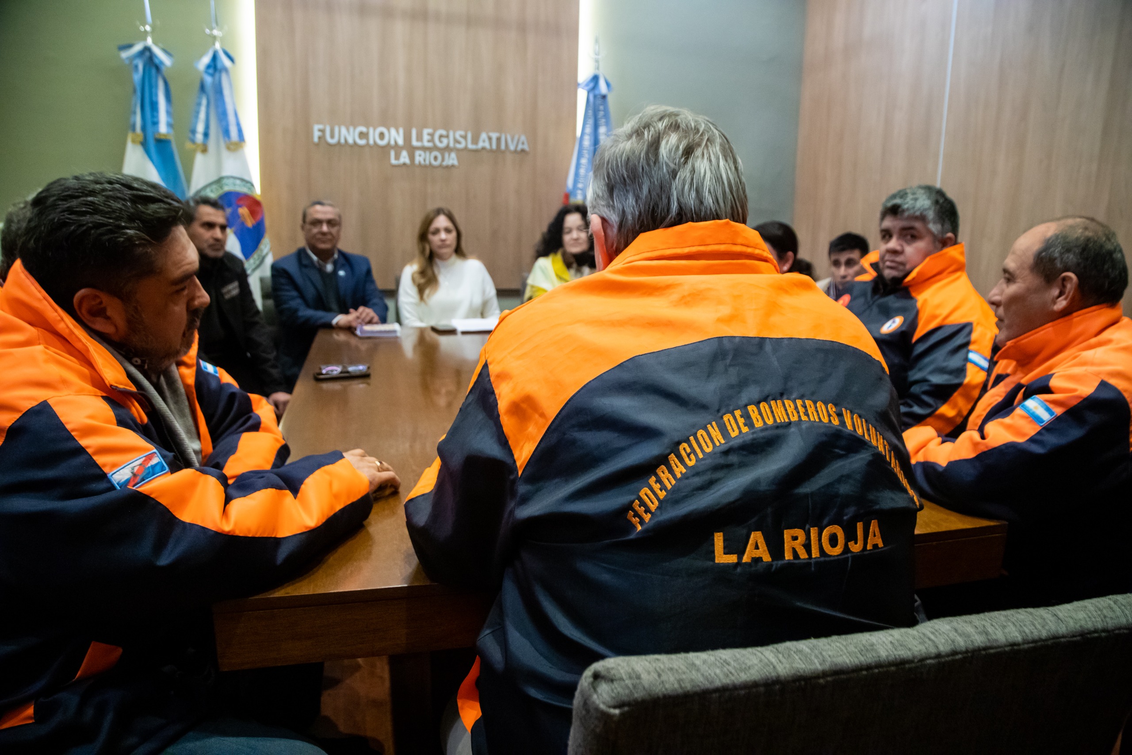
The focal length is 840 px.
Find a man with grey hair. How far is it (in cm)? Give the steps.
Position in the image: (926, 310)
Endpoints: (906, 190), (946, 434)
Span in pixels = sqrt((946 - 906)^2 + (434 - 190)^2) = 247 px
Physical span ≈ 66.2 cm
Depth = focal length * physical span / span in pixels = 840 * 66.2 / 247 = 225.1 cm
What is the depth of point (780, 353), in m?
1.011
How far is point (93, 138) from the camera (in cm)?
401.0
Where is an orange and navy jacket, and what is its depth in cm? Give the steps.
Position in the image: (663, 475)
Endpoints: (464, 693), (867, 334)
Span in pixels = sqrt((867 - 464)^2 + (693 - 334)^2) = 540 px
Physical span ≈ 63.5 cm
Depth = focal length * physical span / span in pixels = 840 * 63.5 / 540 = 98.8 cm
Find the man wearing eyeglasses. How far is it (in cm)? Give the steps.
Position in the image: (322, 288)
Endpoints: (292, 388), (338, 209)
Span in pixels = sqrt((338 - 292)^2 + (388 - 209)^2) = 185 px
Physical span ≈ 86.1 cm
Depth = focal length * physical span / span in pixels = 840 * 86.1 / 185 = 390.9 cm
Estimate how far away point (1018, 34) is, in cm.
337.0
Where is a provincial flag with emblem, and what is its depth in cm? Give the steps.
Position in the image: (227, 166)
Endpoints: (214, 21), (259, 306)
Span in pixels = sqrt((259 - 214)^2 + (306 - 21)^2) = 289 px
Physical span ≈ 140.1 cm
Depth = focal length * physical span / span in pixels = 840 * 140.1 / 289 = 407.2 cm
